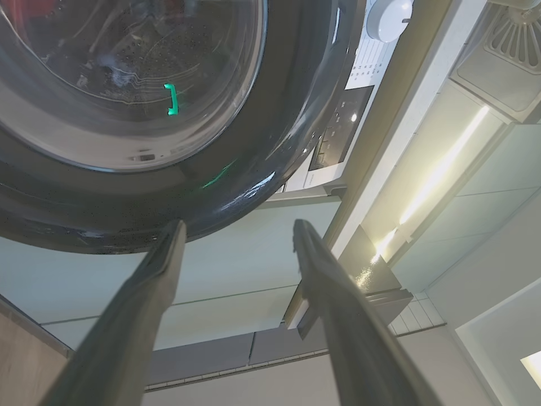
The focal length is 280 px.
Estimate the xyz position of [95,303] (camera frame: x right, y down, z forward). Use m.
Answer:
(-0.473, 0.274, 0.714)

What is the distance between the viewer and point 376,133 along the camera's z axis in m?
0.509

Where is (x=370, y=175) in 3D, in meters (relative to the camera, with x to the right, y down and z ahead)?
(0.192, -0.053, 0.552)

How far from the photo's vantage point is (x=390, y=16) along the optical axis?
1.119ft

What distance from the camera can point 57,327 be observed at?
78.8 cm

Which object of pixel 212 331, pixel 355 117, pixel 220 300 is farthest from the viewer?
pixel 212 331

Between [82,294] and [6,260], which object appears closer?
[6,260]

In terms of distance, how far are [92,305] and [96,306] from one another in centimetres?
1.1

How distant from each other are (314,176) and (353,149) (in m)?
0.087

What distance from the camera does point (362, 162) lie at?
55.8 cm

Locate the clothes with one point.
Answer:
(25, 8)

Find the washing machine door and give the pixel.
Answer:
(73, 220)

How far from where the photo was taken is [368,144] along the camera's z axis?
526 millimetres

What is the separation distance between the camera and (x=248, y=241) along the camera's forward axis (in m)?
0.637

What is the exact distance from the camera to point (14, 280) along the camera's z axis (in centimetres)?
56.9

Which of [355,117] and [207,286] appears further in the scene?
[207,286]

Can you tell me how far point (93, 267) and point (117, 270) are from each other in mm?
51

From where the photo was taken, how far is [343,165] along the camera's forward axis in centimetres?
55.6

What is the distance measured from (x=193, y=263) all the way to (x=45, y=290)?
36.7 centimetres
